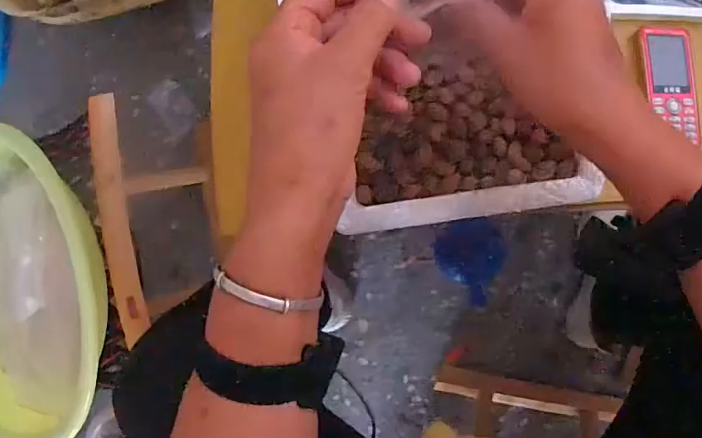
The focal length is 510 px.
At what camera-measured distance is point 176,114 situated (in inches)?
32.69

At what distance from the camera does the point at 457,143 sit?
0.412 metres

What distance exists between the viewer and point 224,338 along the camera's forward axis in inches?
10.07

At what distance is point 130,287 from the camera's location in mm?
507

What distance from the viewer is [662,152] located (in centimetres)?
21.8

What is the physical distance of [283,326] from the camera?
25.7 centimetres

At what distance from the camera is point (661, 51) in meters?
0.411

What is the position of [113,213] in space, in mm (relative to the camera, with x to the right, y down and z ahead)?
(-259, -11, 503)

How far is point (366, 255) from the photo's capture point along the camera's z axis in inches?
31.19

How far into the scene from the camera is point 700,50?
0.401 m
